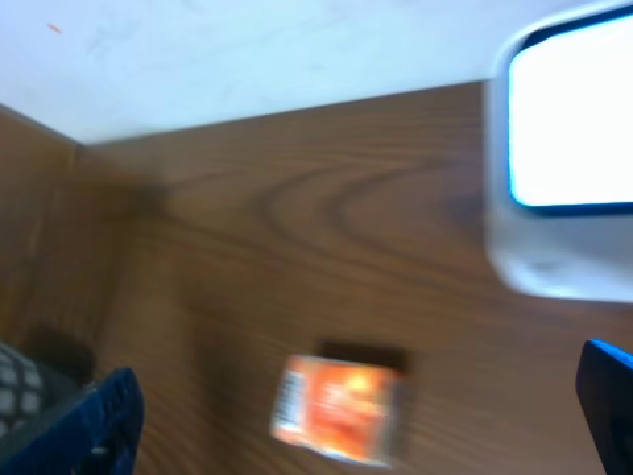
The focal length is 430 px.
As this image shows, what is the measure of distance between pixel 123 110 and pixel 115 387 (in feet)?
1.80

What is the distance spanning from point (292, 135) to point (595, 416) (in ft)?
1.19

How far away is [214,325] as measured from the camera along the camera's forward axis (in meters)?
0.39

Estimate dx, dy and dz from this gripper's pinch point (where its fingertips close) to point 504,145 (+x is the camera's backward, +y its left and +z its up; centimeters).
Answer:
(-9.7, -8.1, 7.7)

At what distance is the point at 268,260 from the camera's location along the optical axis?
373 mm

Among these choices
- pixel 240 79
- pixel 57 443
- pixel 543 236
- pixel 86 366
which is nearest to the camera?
pixel 57 443

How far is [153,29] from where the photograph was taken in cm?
37.0

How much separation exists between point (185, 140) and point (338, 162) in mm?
260

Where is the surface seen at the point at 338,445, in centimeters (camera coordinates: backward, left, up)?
(-24.5, -1.3, -11.9)

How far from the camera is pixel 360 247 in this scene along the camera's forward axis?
31.7 cm

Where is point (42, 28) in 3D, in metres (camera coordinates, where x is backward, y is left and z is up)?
(-0.424, 0.261, 0.200)

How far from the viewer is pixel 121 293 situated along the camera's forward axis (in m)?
0.51

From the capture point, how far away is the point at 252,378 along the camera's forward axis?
33.9 cm

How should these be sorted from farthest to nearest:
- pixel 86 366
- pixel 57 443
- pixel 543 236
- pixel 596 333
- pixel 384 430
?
pixel 86 366 > pixel 384 430 > pixel 596 333 > pixel 543 236 > pixel 57 443

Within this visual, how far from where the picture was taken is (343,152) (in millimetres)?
362

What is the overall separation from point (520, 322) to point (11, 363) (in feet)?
1.58

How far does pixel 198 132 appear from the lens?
527 millimetres

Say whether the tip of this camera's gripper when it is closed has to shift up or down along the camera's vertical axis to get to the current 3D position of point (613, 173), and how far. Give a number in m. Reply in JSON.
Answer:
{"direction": "up", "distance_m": 0.060}

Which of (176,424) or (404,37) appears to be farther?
(176,424)

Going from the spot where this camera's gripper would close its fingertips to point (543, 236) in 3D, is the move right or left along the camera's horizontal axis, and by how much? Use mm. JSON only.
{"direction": "right", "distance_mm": 93}

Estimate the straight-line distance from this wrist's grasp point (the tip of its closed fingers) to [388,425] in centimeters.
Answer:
17.0

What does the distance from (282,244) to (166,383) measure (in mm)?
171

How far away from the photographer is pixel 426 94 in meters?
0.33

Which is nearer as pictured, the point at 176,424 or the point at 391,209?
the point at 391,209

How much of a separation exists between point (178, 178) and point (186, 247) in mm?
104

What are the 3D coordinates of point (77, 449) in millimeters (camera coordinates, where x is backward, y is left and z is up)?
(-76, 41, -36)
